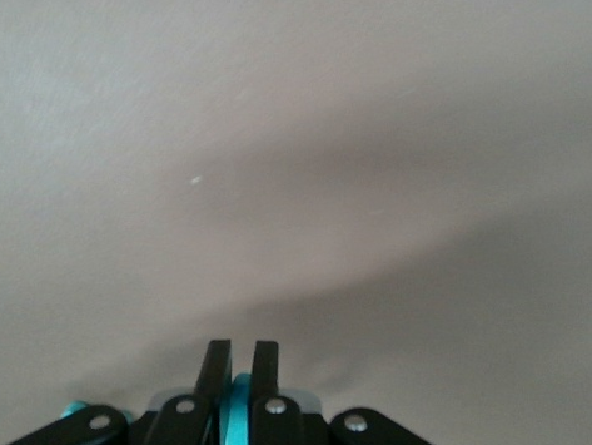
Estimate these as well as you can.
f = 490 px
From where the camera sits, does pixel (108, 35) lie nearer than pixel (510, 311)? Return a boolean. True
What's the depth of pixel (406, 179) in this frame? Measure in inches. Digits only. 7.5
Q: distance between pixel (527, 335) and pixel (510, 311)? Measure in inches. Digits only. 0.5
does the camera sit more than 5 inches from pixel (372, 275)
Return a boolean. True
